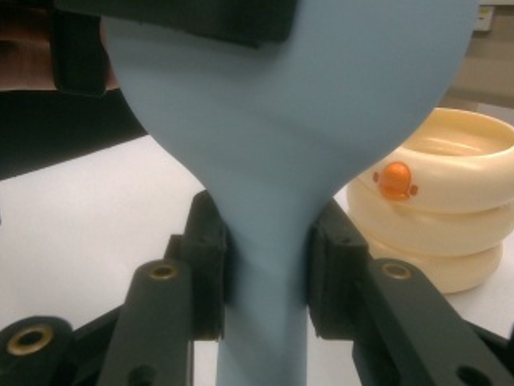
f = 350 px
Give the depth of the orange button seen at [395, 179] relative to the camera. approx. 19.2 centimeters
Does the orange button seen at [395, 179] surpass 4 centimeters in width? no
